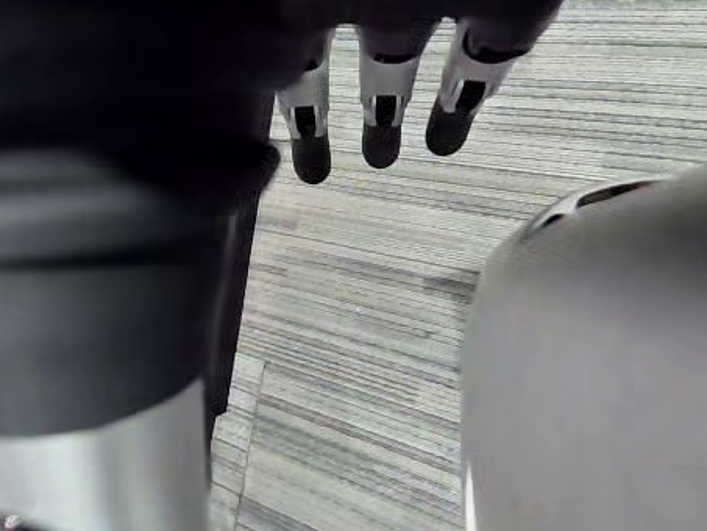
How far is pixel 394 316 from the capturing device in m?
0.682

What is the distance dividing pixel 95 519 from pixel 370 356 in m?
0.628

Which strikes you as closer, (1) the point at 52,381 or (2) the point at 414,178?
(1) the point at 52,381

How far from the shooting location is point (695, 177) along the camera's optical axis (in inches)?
6.33

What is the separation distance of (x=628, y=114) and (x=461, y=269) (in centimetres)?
27.4

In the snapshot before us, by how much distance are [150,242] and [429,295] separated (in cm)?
62.5

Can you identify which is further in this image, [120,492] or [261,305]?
[261,305]

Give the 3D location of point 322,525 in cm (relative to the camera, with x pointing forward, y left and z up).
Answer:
(68.4, 4.6, -37.3)

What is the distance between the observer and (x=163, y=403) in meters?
0.069

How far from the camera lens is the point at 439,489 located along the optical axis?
0.639 meters

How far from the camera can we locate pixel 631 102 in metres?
0.602

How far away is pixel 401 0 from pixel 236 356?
29.23 inches

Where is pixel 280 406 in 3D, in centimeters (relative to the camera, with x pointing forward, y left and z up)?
(72.4, 11.4, -21.7)

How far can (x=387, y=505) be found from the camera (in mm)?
658

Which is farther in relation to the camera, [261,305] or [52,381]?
[261,305]

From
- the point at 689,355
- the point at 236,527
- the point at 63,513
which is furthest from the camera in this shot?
the point at 236,527

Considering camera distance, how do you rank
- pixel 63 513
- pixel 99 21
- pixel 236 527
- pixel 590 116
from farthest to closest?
pixel 236 527 → pixel 590 116 → pixel 63 513 → pixel 99 21

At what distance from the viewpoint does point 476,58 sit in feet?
0.374

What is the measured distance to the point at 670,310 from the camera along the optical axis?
5.40 inches

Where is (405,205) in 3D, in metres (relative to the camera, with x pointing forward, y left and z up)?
(0.692, -0.073, 0.088)

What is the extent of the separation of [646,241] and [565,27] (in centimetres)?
60.2

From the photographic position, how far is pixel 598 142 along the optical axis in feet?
2.002

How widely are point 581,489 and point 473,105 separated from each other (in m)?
0.121
